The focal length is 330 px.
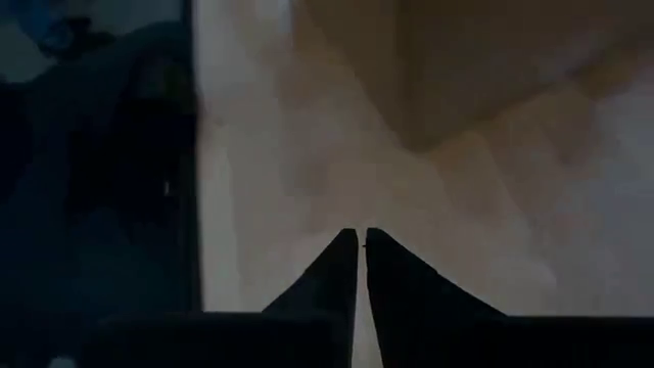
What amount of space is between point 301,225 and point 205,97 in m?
0.193

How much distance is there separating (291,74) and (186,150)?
13.2 cm

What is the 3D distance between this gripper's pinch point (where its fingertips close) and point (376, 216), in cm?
15.0

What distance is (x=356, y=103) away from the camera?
306 millimetres

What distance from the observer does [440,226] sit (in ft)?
0.791

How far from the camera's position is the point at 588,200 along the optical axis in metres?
0.224

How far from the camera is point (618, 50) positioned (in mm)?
264

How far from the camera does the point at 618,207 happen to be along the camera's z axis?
0.714ft

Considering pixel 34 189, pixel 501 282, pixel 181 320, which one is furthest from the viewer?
pixel 34 189

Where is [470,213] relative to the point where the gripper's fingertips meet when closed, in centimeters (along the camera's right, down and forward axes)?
(9.2, 0.1, 13.1)

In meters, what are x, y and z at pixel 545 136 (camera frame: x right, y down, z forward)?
(0.165, -0.038, 0.250)

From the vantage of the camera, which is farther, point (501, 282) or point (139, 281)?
point (139, 281)

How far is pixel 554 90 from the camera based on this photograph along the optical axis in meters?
0.263

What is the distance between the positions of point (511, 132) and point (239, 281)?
0.244m

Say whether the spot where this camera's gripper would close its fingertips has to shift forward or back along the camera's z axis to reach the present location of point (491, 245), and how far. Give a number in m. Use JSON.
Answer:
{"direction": "forward", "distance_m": 0.118}

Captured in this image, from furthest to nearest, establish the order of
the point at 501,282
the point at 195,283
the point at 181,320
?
the point at 195,283 > the point at 501,282 > the point at 181,320

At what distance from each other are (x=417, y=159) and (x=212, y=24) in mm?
320

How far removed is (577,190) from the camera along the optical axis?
0.228m

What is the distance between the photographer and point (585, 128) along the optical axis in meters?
0.245

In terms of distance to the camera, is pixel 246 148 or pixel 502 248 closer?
pixel 502 248

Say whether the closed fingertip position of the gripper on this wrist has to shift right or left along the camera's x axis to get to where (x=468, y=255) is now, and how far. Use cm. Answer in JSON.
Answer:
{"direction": "right", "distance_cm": 8.6}

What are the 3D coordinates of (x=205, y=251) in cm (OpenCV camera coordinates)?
(-10.4, 5.6, 28.0)

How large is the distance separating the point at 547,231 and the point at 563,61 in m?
0.150

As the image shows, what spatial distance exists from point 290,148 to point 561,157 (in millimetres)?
215

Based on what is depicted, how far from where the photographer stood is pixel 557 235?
0.220m

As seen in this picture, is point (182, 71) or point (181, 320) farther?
point (182, 71)

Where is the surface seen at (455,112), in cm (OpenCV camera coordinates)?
(10.6, -6.1, 27.7)
